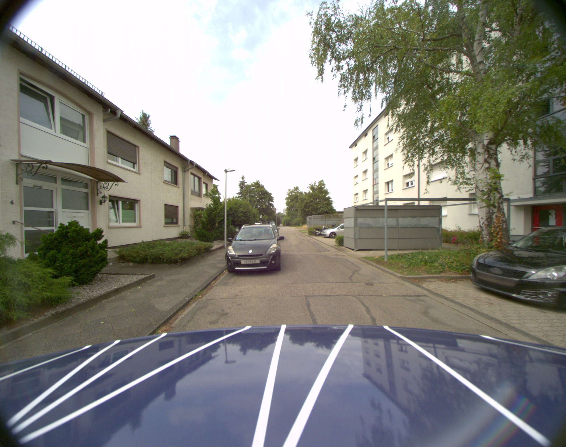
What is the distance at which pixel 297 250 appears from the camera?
1168 centimetres

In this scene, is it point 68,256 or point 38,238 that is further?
point 38,238

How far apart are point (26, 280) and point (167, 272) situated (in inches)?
141

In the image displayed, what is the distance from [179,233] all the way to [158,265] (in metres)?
8.85

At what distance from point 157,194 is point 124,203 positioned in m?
2.59

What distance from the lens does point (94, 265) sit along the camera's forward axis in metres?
4.02

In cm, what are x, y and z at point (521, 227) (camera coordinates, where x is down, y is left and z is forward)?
(10, -1180, 988)

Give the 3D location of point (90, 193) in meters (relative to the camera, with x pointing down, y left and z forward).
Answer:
(-1.14, 6.80, 7.00)

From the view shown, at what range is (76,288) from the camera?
3.69 meters

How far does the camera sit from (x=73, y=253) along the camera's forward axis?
12.8ft

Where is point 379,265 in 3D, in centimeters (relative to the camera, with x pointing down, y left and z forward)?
(144, -344, 715)

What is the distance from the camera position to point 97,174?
6276 millimetres

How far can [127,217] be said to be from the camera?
9.86 meters

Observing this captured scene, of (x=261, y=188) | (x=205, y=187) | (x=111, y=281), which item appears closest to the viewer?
(x=111, y=281)

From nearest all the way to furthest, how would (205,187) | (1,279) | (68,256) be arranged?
(1,279) → (68,256) → (205,187)

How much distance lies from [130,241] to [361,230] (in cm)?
1140

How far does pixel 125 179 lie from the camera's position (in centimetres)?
945

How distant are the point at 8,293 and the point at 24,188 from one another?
4673 millimetres

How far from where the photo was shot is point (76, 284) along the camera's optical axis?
3.86 meters

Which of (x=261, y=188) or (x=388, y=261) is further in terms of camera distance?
(x=261, y=188)

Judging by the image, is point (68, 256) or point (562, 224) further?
point (562, 224)

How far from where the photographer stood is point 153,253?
6.77 metres

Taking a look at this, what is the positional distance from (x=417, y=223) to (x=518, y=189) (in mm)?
5322
